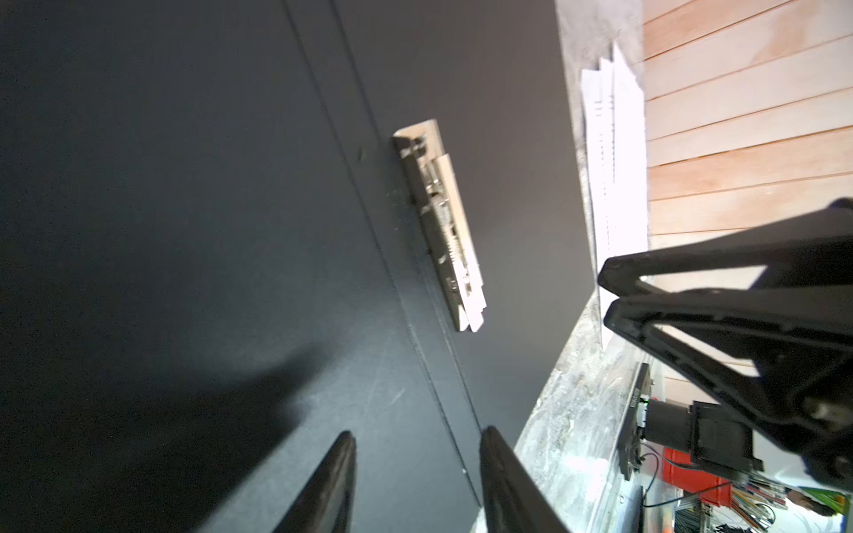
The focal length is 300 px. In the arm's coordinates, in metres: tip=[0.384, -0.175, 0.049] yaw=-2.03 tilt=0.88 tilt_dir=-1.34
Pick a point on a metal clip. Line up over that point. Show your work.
Metal clip: at (419, 145)
Spot straight below the gripper: (356, 413)
Error right in the image ≈ 0.024 m
Error up in the image ≈ 0.105 m
Image right, in the arm's axes = (cos(yaw), sin(yaw)) = (cos(-2.03), sin(-2.03)) = (-0.443, -0.896)
Image up, in the arm's axes = (-sin(yaw), cos(yaw)) = (0.896, -0.443)
Move = error right × image right + error up × image up = 0.024 × (-0.443, -0.896) + 0.105 × (0.896, -0.443) = (0.083, -0.068) m
Target = tip + move = (0.384, -0.175) + (0.083, -0.068) = (0.467, -0.243) m
Length of the move = √(0.083² + (-0.068)²) = 0.107 m
Lined up before the move (within 0.02 m)? 0.107 ≥ 0.02, so no
